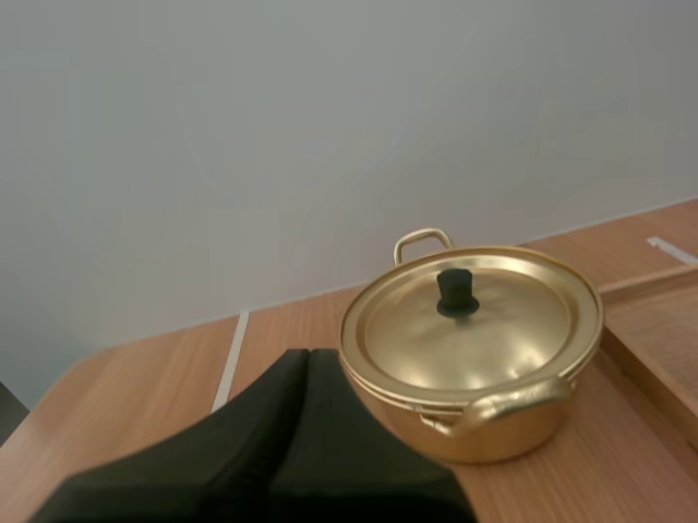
what is distance of the surface at 118,125 to the camera
(A) 15.5 in
(B) 94.8 in
(C) 28.4 in
(D) 51.9 in
A
Which of the pot at 471,353 or the surface at 116,99 is the shorter distance from the camera?
(A) the pot at 471,353
(B) the surface at 116,99
A
From this vantage point, how far off is the surface at 161,27?
(A) 3.1 in
(B) 6.6 in
(C) 14.2 in
(D) 30.4 in
C
what is distance of the surface at 80,154 to the camera
(A) 4.2 in
(B) 15.8 in
(C) 8.2 in
B
Quick one: depth of the surface at 593,478?
(A) 9.2 in
(B) 1.8 in
(C) 3.1 in
(D) 5.3 in
A
What's the depth of the surface at 26,50 in this frame?
(A) 14.2 in
(B) 6.7 in
A
From the viewpoint of this shot, is the surface at 666,226 under 30 in away?
(A) Yes
(B) No
A
